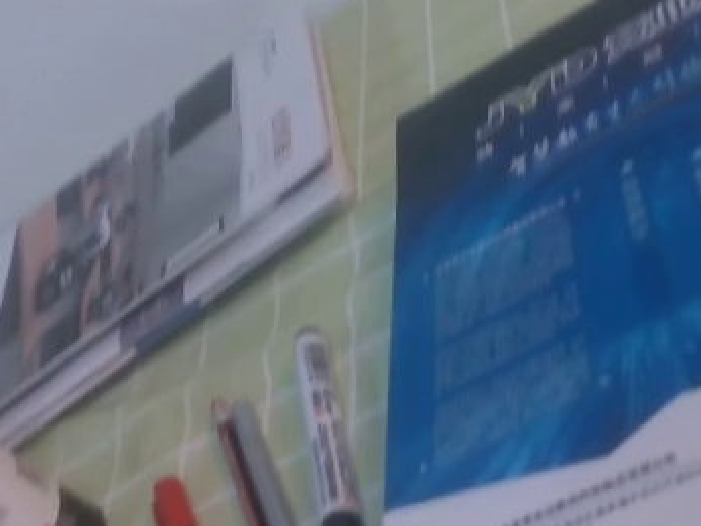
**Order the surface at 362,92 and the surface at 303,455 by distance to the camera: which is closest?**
surface at 303,455

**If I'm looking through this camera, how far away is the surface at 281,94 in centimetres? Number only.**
65.5

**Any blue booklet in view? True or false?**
True

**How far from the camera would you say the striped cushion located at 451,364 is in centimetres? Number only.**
Striped cushion not visible

